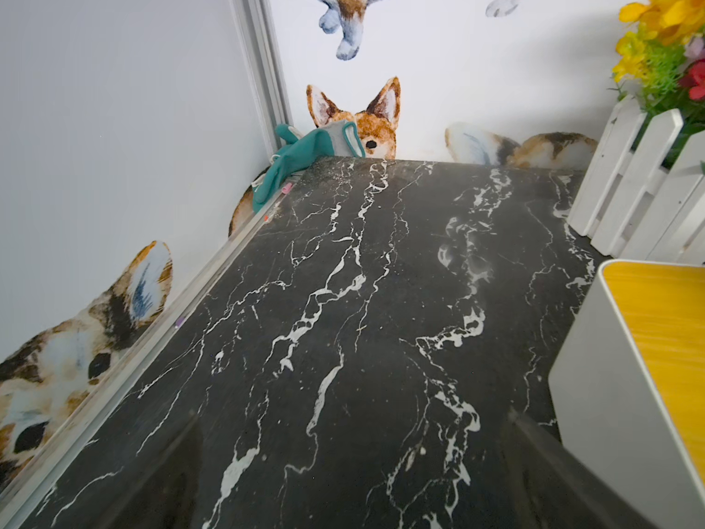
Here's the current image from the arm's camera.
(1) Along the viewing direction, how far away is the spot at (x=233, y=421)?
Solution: approximately 21.4 centimeters
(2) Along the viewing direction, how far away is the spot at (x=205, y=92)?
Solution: approximately 34.2 centimeters
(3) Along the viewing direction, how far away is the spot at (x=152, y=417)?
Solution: approximately 22.3 centimeters
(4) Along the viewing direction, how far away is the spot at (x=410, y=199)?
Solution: approximately 38.3 centimeters
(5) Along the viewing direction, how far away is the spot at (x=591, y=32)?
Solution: approximately 33.2 centimeters
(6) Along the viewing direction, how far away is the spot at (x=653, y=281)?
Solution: approximately 14.4 centimeters
